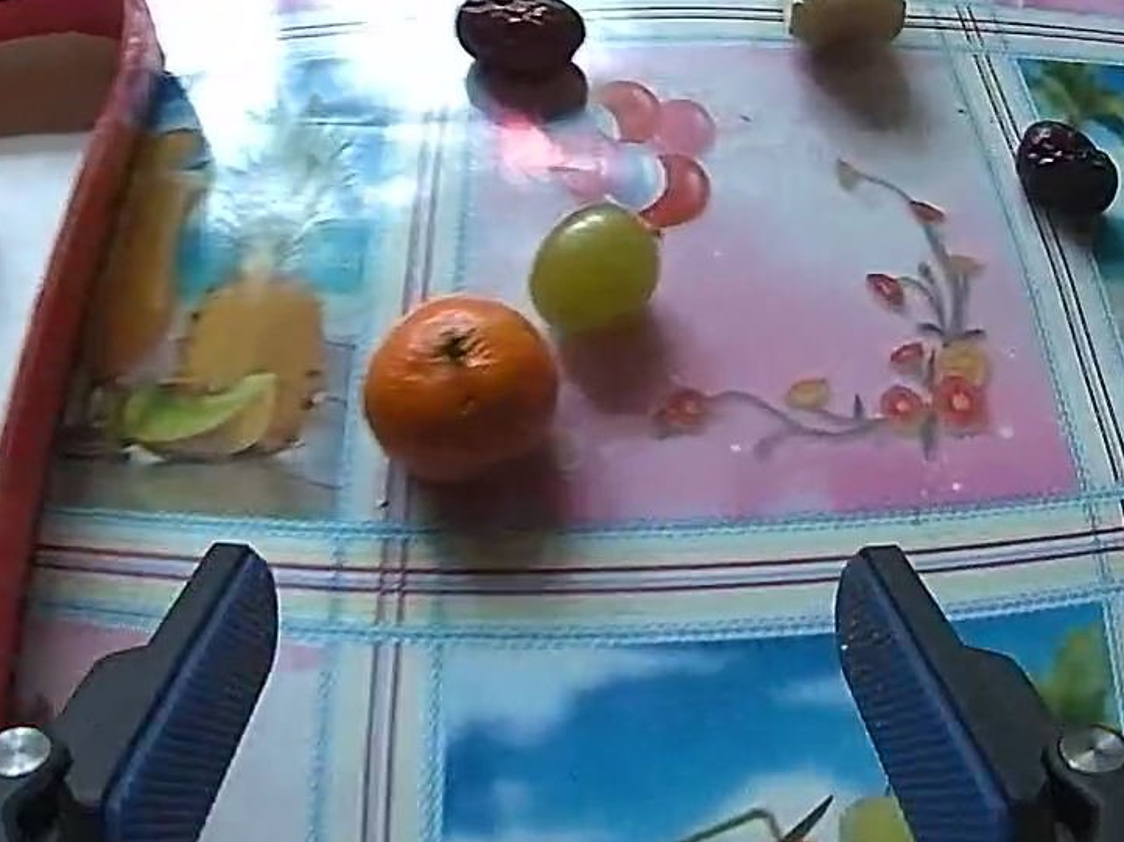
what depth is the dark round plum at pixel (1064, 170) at about 197 millimeters
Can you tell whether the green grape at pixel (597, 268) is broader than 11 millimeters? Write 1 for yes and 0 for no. 1
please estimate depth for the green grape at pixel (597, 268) about 178 millimeters
